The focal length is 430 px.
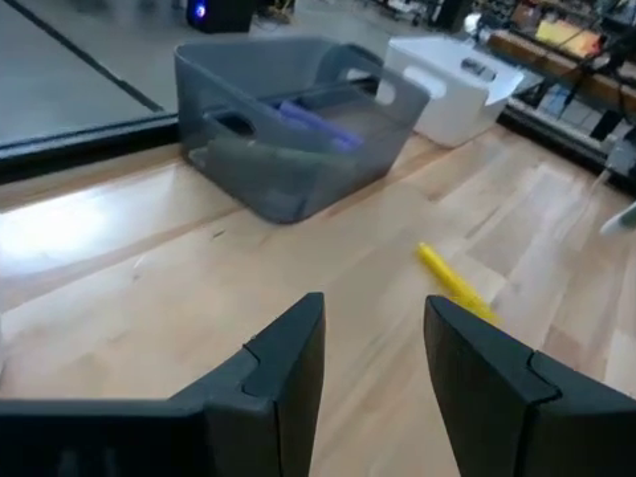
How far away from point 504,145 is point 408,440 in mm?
491

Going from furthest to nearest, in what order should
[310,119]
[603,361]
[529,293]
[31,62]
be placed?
[31,62]
[310,119]
[529,293]
[603,361]

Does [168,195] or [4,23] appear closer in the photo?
[168,195]

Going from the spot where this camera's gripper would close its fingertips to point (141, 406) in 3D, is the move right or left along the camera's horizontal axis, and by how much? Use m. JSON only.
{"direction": "left", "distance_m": 0.031}

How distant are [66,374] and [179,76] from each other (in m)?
0.206

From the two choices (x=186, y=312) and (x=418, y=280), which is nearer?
(x=186, y=312)

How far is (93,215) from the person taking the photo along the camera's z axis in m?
0.278

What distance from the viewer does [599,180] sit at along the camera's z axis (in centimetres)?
58.1

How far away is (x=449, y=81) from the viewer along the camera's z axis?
48.0 centimetres

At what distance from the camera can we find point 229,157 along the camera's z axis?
12.15 inches

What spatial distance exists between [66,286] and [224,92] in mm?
149

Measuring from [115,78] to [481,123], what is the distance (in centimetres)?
242.3

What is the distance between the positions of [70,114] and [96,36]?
1.084 meters

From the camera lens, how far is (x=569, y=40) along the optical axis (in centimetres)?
170.2

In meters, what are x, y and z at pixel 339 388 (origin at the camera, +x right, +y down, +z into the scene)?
(0.012, 0.079, 0.225)

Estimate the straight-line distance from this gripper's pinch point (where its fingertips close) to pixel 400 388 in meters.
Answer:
0.144

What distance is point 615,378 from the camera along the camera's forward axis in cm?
28.3

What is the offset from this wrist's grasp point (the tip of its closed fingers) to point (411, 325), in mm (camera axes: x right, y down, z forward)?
(44, 36, 165)

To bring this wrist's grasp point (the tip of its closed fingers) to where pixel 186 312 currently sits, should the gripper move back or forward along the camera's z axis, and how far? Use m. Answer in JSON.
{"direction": "forward", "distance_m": 0.130}

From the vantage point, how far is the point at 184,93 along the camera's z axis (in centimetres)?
31.1

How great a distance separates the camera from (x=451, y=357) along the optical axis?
86 millimetres

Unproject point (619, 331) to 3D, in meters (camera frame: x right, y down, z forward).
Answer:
(0.240, 0.074, 0.324)

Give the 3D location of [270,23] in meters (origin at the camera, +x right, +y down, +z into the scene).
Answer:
(-0.418, -1.936, 3.887)

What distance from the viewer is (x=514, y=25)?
66.74 inches

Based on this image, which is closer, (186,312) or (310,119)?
(186,312)

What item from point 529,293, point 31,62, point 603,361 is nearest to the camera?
point 603,361

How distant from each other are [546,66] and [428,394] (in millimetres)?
1593
